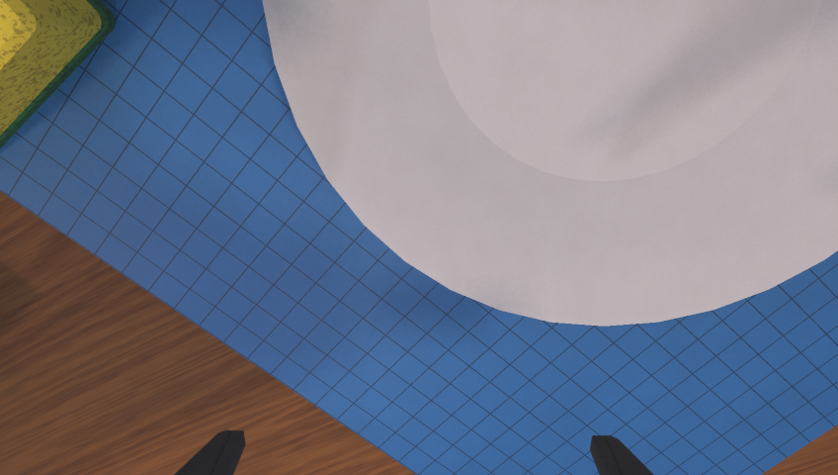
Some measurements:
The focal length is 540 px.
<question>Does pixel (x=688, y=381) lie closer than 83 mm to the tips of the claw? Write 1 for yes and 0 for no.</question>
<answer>0</answer>
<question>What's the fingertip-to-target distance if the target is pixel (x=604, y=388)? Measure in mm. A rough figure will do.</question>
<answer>110</answer>
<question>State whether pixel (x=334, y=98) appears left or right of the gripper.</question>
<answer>left</answer>
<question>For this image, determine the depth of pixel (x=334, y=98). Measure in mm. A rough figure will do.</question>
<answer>141</answer>
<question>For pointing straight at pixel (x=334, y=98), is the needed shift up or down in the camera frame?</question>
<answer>up</answer>
